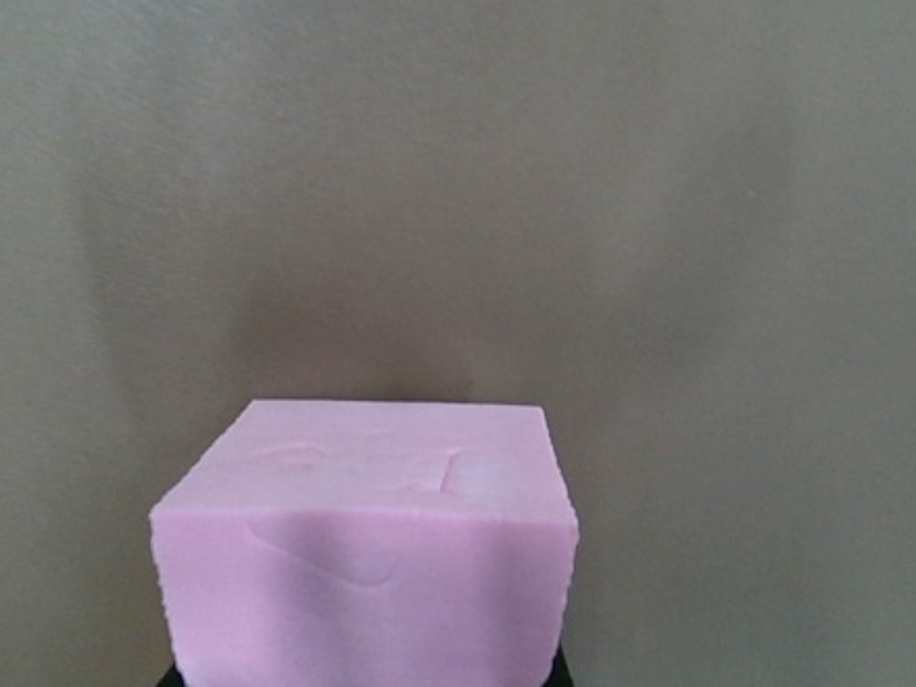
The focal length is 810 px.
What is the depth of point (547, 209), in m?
0.168
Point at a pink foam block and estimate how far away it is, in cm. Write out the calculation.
Location: (368, 556)
Opposite edges: (167, 624), (560, 624)
Apparent span = 560 - 167 = 393 px
Real span ≈ 5.7 cm
Distance = focal length × real span / apparent span = 810 × 5.7 / 393 = 11.7 cm
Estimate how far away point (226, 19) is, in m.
0.153
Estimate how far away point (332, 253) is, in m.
0.167
